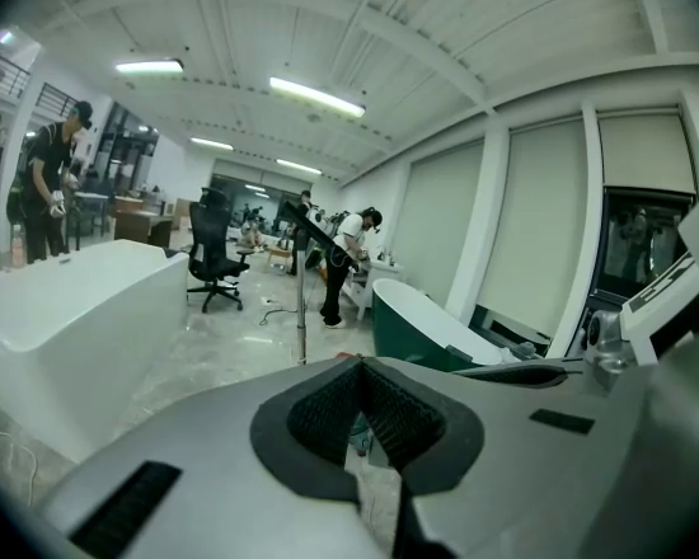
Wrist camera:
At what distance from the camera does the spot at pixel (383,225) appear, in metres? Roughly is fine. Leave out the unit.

3.3

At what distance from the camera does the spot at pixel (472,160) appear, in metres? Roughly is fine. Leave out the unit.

1.8

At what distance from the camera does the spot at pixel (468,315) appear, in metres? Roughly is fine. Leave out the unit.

1.7

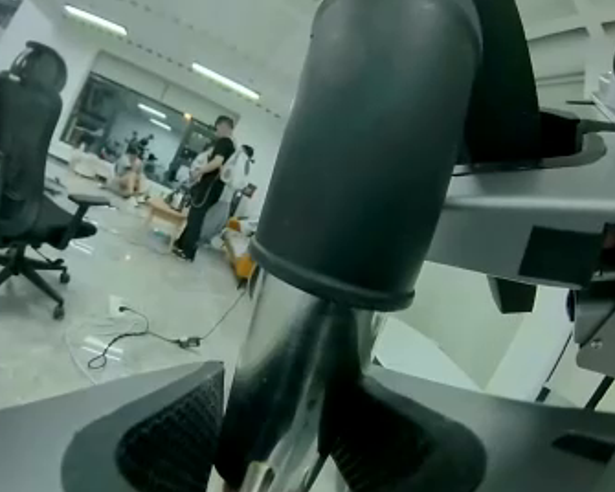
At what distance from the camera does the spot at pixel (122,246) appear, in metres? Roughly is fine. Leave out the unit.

2.3

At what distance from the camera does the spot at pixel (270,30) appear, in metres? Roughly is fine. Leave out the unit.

2.8

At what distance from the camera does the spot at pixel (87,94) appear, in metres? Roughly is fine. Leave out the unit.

3.5

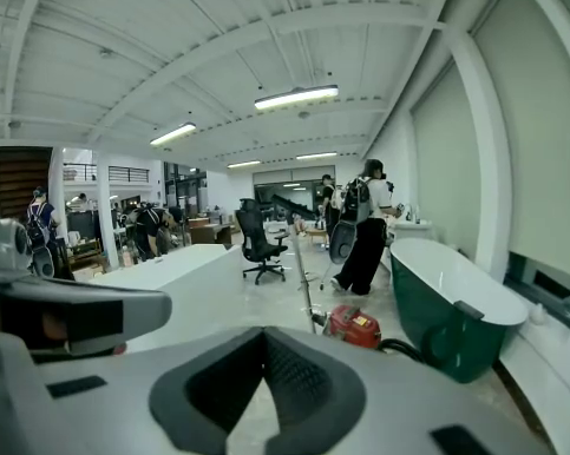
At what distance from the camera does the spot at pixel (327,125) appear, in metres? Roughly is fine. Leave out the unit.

4.0

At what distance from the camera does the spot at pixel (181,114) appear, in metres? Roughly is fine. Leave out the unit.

2.7

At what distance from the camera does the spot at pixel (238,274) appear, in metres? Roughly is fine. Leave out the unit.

2.1

